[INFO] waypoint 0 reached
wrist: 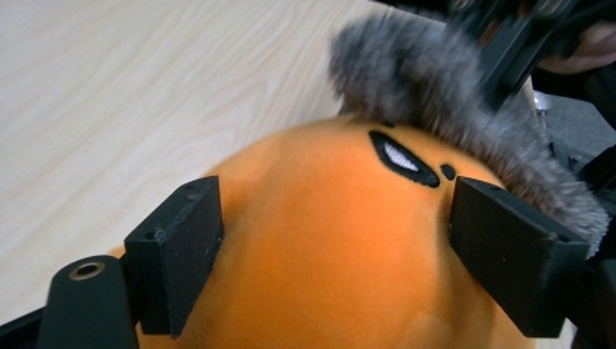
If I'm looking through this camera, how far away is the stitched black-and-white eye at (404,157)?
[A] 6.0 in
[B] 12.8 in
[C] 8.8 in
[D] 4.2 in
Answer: D
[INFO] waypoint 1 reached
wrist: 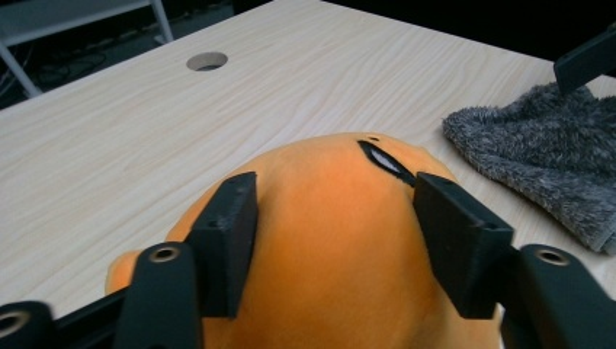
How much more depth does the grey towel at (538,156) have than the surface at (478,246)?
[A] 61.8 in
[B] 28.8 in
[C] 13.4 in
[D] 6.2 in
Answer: D
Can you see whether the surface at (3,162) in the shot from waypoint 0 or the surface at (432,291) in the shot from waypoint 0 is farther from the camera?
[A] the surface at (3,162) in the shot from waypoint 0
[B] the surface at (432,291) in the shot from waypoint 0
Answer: A
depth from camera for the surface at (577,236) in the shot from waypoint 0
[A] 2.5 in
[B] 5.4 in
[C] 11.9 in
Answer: A
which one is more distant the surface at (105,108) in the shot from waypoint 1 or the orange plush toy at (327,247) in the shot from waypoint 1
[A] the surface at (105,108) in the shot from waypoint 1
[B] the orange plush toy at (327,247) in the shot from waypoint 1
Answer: A
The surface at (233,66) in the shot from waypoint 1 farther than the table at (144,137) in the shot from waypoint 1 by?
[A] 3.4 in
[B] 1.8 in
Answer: A
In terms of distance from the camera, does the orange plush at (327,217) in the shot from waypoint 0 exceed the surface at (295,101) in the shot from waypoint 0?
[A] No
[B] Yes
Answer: A
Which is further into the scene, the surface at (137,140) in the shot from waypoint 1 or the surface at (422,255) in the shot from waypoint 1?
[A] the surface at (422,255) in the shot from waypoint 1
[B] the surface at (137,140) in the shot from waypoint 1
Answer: B
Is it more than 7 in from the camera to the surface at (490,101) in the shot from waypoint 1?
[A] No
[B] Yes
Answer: B
